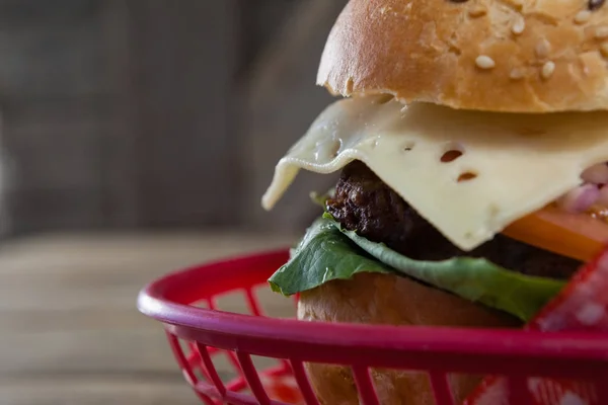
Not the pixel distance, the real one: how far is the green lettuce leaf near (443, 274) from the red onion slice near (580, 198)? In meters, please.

approx 0.05 meters

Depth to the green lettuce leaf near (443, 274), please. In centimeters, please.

Around 30 centimeters.

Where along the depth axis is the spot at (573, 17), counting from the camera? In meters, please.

0.32 meters, roughly.

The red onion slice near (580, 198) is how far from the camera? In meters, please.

0.31 meters, roughly.

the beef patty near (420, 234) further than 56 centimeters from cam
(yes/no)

no

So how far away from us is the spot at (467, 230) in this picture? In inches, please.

The depth is 12 inches.

